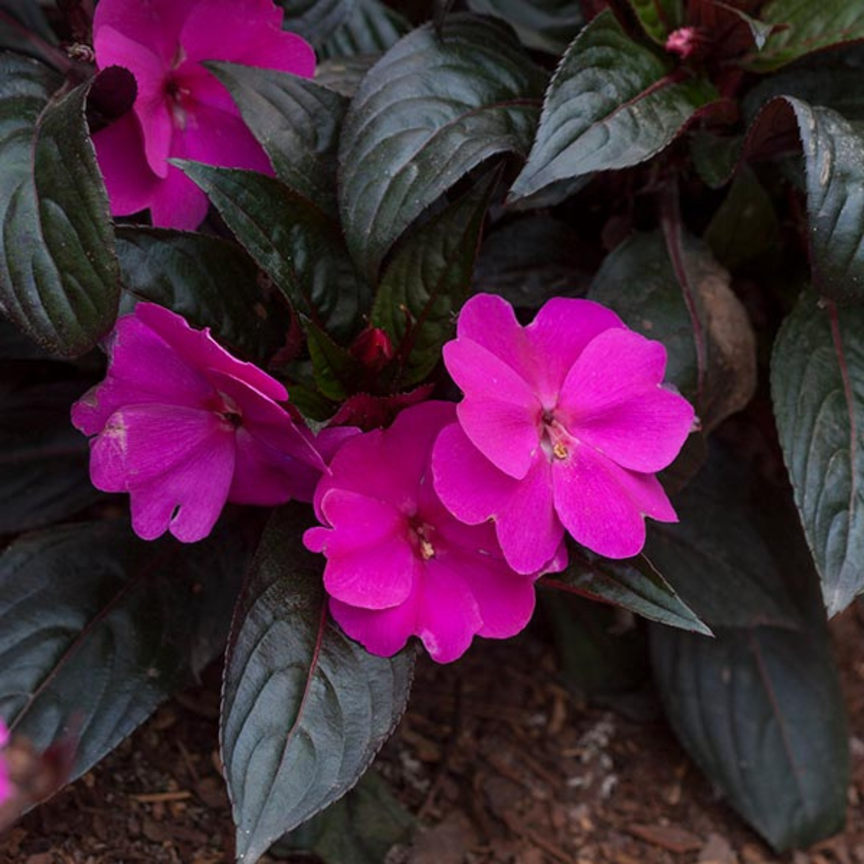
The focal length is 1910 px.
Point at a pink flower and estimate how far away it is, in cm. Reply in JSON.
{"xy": [556, 428], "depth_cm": 43.2}
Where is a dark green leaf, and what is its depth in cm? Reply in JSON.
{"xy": [429, 126], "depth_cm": 45.6}
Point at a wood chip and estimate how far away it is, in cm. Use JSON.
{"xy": [667, 837], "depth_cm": 54.3}
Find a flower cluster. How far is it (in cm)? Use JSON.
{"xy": [414, 476], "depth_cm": 43.5}
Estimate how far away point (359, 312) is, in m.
0.465
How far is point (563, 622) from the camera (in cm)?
58.1
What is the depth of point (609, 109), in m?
0.457
